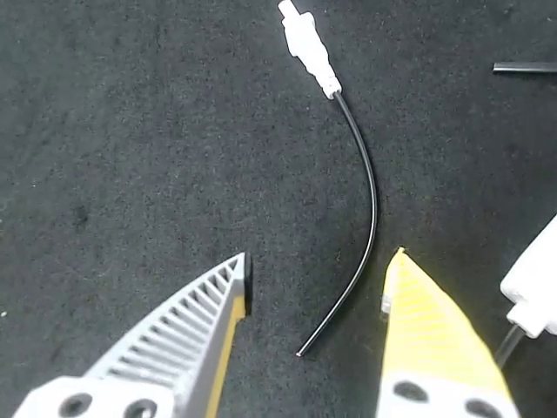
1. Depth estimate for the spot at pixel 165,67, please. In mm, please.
Depth: 210 millimetres.
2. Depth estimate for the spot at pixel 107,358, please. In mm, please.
Depth: 84 millimetres.
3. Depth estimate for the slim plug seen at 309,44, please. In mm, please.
Depth: 191 millimetres.
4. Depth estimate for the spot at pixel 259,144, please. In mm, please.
Depth: 189 millimetres.
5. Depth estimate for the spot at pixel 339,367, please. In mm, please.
Depth: 158 millimetres.
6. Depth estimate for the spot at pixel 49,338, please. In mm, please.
Depth: 178 millimetres.
